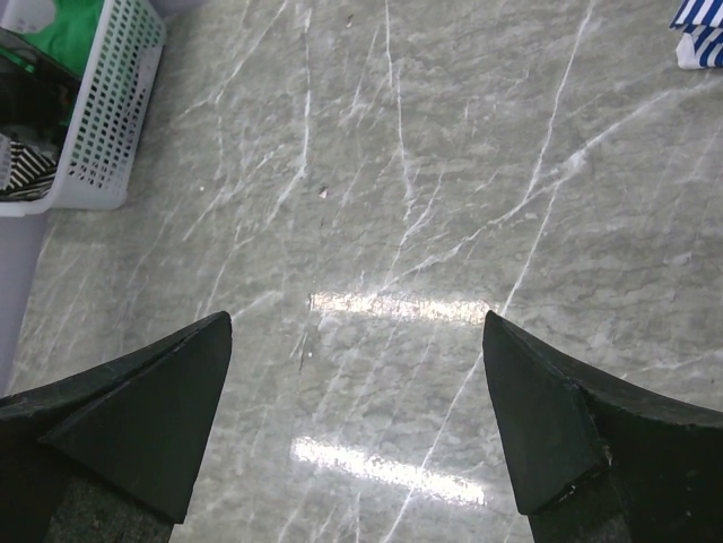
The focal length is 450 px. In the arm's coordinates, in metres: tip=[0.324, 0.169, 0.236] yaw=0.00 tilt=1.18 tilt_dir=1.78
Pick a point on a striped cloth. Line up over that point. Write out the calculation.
Striped cloth: pixel (704, 19)
Spot straight below the gripper: (499, 358)
Gap right in the picture ~ 0.153 m
Gap up in the picture ~ 0.202 m
Picture right, in the arm's axes = (cos(yaw), sin(yaw)) = (cos(0.00), sin(0.00)) = (1.000, 0.000)
Picture up, in the arm's axes = (-sin(yaw), cos(yaw)) = (0.000, 1.000)
Move = gap right * picture right + gap up * picture up = 0.153 * (1.000, 0.000) + 0.202 * (0.000, 1.000) = (0.153, 0.202) m
New position = tip + move = (0.324, 0.169) + (0.153, 0.202) = (0.477, 0.371) m
Length of the move = sqrt(0.153**2 + 0.202**2) = 0.253 m
Lined up to begin with (within 0.02 m)? 0.253 >= 0.02, so no
